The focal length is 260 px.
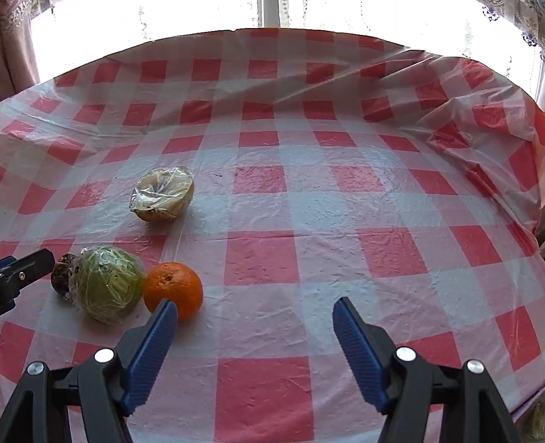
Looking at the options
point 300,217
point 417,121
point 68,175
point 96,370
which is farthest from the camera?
point 417,121

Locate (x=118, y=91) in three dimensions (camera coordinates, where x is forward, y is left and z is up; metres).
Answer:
(0.421, 0.307, 0.272)

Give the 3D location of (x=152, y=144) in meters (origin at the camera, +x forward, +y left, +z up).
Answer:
(0.380, 0.191, 0.127)

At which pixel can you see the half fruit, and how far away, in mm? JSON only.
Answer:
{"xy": [162, 194], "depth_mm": 220}

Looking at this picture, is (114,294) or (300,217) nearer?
(114,294)

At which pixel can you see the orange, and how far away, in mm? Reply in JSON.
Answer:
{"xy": [171, 287], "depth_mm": 148}

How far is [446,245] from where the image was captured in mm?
215

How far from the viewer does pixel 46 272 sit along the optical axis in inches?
5.29

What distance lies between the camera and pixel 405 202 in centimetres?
26.2

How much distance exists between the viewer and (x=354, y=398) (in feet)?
0.408

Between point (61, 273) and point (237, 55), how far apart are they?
0.491 metres

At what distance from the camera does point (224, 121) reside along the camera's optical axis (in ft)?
1.426

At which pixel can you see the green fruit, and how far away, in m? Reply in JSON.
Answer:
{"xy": [108, 282], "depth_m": 0.152}

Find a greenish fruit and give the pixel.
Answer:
(539, 420)

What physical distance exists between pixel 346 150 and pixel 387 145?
0.263 ft

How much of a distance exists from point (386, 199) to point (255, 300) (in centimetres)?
17.9

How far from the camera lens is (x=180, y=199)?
0.714 feet

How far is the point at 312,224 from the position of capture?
236mm

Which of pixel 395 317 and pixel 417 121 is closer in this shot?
pixel 395 317

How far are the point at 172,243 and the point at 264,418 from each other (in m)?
0.161

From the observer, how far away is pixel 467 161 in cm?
30.5
